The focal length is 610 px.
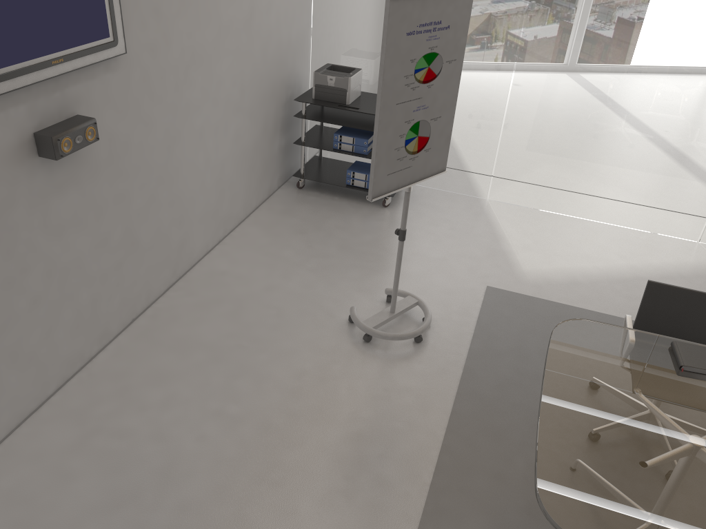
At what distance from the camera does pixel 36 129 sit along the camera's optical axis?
2851 millimetres

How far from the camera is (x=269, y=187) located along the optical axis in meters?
5.58

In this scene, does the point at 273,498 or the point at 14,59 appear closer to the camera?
the point at 14,59

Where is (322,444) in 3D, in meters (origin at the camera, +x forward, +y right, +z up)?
(3.21, -0.16, -0.95)

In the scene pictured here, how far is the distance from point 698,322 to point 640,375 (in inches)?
31.3

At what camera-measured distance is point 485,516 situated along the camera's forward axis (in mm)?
2909

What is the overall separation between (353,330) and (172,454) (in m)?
1.41

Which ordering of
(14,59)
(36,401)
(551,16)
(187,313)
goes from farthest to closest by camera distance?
(551,16)
(187,313)
(36,401)
(14,59)

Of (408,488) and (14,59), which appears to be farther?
(408,488)

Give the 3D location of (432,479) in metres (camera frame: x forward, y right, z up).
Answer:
(3.07, 0.40, -1.08)

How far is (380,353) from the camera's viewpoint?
3861 millimetres

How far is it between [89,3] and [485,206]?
3.84m

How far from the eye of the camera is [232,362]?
370 cm

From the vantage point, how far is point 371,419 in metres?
3.38

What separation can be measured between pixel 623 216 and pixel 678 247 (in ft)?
1.71

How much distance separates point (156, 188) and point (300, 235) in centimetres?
144

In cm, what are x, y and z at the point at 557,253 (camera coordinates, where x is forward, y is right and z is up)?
(509, 170, 9)

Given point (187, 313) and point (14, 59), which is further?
point (187, 313)

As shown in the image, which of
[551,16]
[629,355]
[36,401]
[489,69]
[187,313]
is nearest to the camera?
[629,355]

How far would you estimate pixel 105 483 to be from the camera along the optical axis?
9.60 feet

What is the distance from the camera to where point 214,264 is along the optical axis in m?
4.60

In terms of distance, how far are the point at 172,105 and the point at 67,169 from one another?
0.95 meters

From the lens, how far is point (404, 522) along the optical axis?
286 cm
